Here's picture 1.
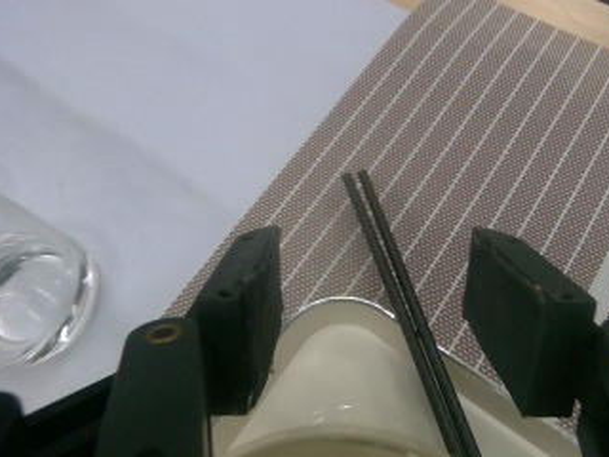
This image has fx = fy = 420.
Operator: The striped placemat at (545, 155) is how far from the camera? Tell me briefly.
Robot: Looks like 19.9 cm.
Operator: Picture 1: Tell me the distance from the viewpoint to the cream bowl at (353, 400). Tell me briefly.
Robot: Maybe 17.2 cm.
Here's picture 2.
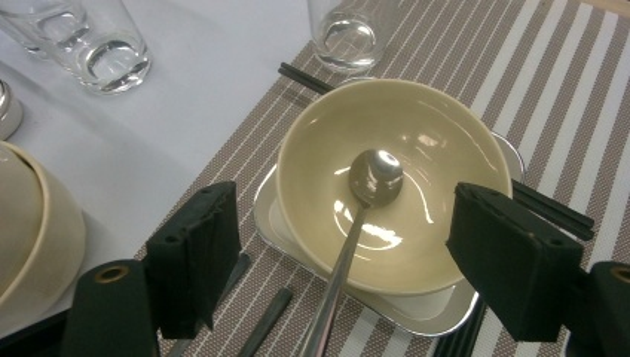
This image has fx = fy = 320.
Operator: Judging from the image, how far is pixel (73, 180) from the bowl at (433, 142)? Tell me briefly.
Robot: roughly 26.7 cm
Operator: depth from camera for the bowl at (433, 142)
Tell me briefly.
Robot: Approximately 20.7 cm.
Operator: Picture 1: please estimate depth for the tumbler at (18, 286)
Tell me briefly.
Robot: Maybe 21.0 cm.
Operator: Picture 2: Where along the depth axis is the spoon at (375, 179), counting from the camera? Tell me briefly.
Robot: That's 21.4 cm.
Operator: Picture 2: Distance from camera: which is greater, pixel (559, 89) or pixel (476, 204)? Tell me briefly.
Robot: Pixel (559, 89) is further.
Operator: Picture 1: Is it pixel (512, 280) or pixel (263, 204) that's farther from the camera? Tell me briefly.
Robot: pixel (263, 204)
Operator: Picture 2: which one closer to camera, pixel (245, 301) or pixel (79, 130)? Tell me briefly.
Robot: Pixel (245, 301), I think.
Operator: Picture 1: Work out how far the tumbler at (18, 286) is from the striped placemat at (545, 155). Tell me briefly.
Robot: approx 26.7 cm
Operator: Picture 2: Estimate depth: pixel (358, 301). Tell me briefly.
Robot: Somewhere near 20.2 cm.
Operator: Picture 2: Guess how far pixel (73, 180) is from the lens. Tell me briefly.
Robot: 24.8 cm or so.
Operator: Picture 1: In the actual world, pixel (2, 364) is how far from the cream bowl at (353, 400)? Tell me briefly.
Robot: I get 15.9 cm.
